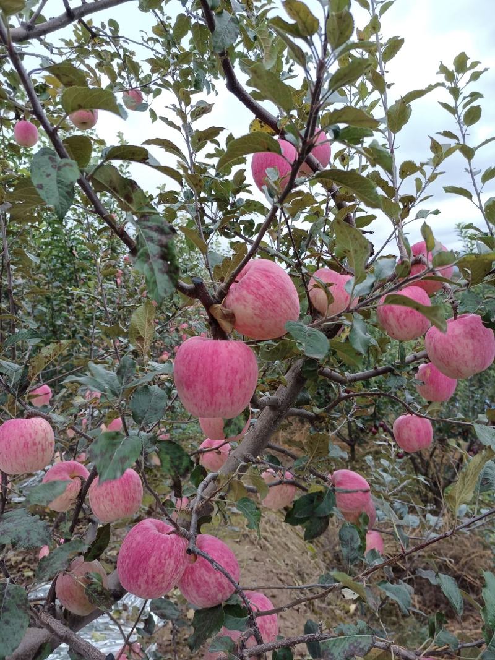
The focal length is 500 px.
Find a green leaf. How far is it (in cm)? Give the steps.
Location: (54, 179)
Edges: (43, 146), (66, 214)
Apparent size = √((66 − 43)² + (214 − 146)²) = 72 px
Actual size ≈ 7.5 cm
Depth = focal length × actual size ÷ apparent size = 500 × 7.5 ÷ 72 = 52.1 cm
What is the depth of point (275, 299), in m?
0.713
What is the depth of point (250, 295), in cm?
69.7
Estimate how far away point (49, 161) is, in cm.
53.4
